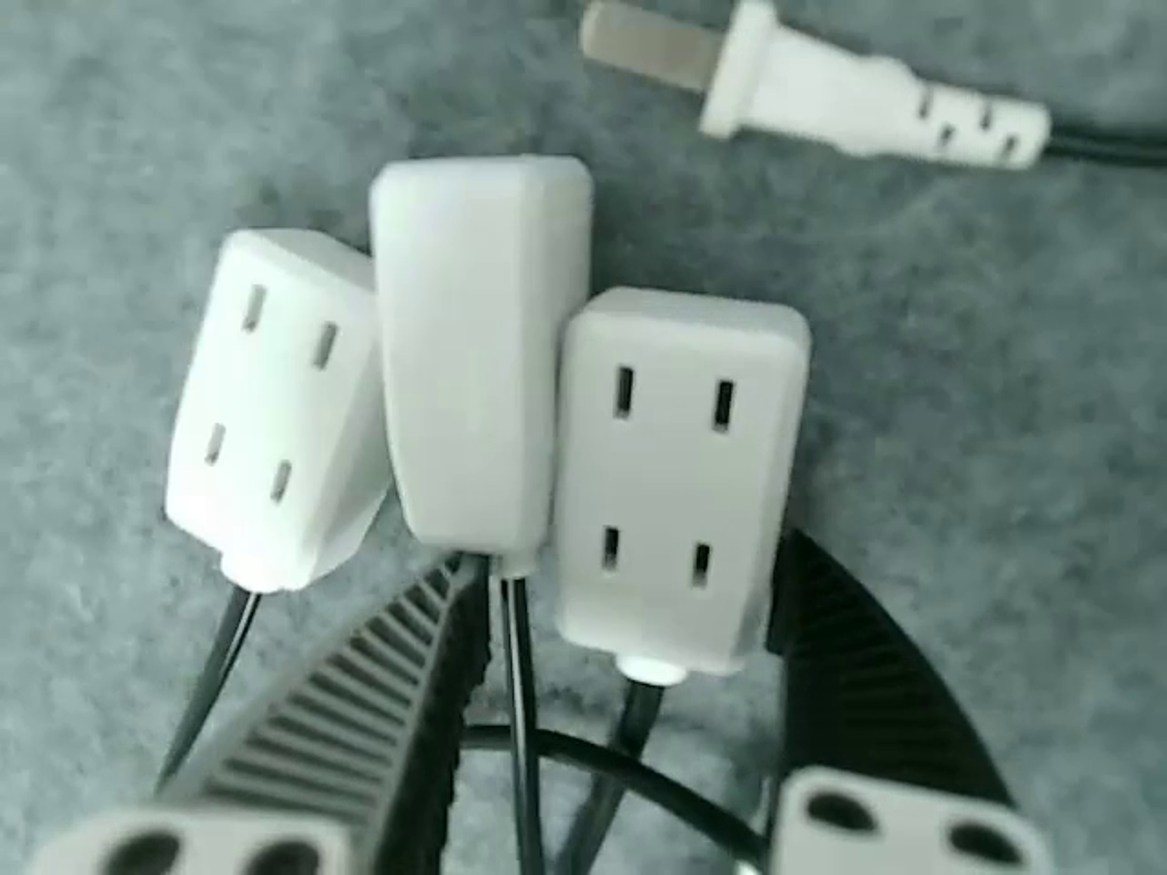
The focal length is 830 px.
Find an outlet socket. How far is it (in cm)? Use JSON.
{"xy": [679, 440], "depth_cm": 11.7}
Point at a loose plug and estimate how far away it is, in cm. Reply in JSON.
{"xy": [821, 93], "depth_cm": 12.1}
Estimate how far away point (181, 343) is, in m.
0.16
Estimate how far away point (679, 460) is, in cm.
11.7
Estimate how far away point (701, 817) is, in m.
0.14
